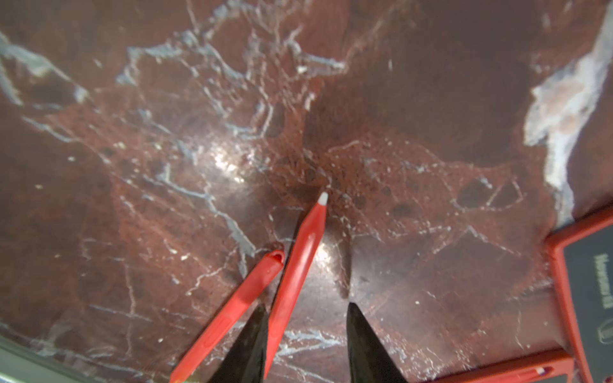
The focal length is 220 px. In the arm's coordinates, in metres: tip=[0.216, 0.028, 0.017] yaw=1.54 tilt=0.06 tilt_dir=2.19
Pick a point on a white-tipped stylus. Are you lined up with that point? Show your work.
White-tipped stylus: pixel (298, 259)
Going straight down, the gripper lands at: (305, 299)
Gap right in the picture ~ -0.003 m
Gap up in the picture ~ 0.027 m
Picture right, in the arm's axes = (cos(yaw), sin(yaw)) = (cos(1.54), sin(1.54)) = (0.031, 1.000)
Picture up, in the arm's axes = (-sin(yaw), cos(yaw)) = (-1.000, 0.031)
Move = gap right * picture right + gap up * picture up = -0.003 * (0.031, 1.000) + 0.027 * (-1.000, 0.031) = (-0.027, -0.002) m
New position = tip + move = (0.216, 0.028) + (-0.027, -0.002) = (0.189, 0.026) m
Length of the move = sqrt((-0.027)**2 + (-0.002)**2) = 0.027 m
Lined up (within 0.02 m)? 0.027 >= 0.02, so no
